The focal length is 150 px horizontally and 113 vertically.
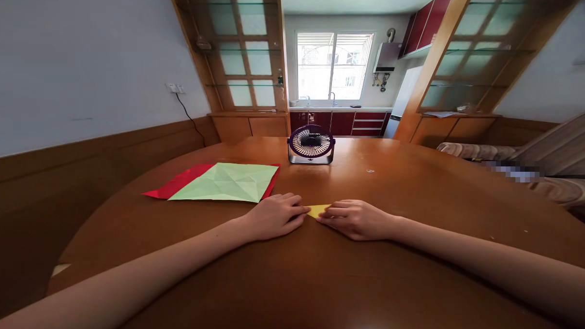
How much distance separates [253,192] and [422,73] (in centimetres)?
232.0

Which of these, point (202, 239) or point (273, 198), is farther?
point (273, 198)

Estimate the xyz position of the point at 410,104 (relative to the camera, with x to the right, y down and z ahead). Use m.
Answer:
(1.368, -0.913, 1.669)

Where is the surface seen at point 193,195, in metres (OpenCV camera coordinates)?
(-0.236, 0.100, 0.394)

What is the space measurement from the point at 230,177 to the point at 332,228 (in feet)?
1.118

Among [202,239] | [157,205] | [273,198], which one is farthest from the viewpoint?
[157,205]

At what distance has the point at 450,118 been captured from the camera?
1.521 metres

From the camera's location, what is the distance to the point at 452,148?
1.266 m

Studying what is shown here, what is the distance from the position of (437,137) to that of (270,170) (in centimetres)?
207.0

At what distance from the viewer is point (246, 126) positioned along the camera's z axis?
1795 millimetres

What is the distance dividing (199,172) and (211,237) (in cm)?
36.0

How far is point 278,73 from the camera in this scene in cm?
159.1

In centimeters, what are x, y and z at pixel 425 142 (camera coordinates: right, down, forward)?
(151.5, -33.1, 163.5)

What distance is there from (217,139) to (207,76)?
0.863 meters

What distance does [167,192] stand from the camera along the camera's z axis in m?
0.419

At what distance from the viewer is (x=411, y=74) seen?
7.262ft

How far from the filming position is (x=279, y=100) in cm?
183.3

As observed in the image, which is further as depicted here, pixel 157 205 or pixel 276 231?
pixel 157 205

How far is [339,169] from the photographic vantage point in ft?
1.924

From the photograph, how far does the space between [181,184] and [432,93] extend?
2.407 metres

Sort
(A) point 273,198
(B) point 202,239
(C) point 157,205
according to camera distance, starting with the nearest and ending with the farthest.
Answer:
(B) point 202,239, (A) point 273,198, (C) point 157,205

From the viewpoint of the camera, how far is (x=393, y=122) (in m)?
2.336
